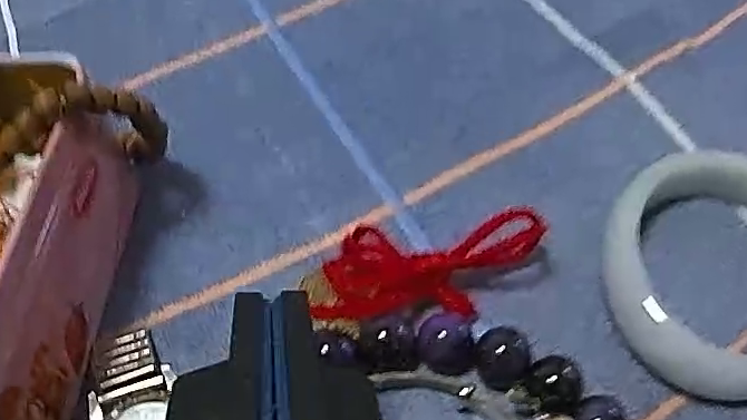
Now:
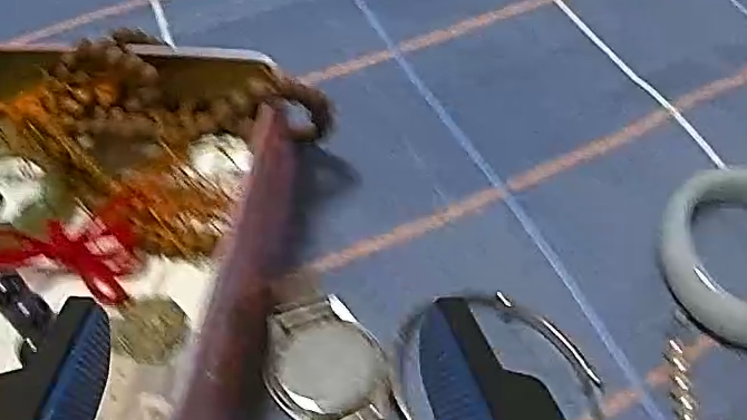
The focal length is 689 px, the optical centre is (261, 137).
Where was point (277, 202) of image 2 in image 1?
[94, 239]
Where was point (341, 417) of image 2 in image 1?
out of view
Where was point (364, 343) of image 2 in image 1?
out of view
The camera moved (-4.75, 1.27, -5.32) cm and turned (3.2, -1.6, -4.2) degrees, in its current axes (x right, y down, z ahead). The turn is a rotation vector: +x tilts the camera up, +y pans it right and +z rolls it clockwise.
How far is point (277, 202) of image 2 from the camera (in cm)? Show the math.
Same point in image 1: (94, 239)
Lens distortion: small
Without the rotation = (94, 239) rotated by (-3.2, 1.6, 4.2) degrees = (104, 266)
Shift in x = 104 - 277 = -173 px
Pixels from centre = 104 - 261 = -157 px
Depth = (focal length * move right - pixels from centre * move ahead) / shift = (689 * (-4.75) - (-157) * (-5.32)) / (-173) = (-3272.75 - 835.24) / (-173) = -4107.99 / (-173) = 23.7 cm
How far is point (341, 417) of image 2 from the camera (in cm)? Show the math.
Same point in image 1: out of view, so can't triangulate
Depth by eye ≈ 18.5 cm
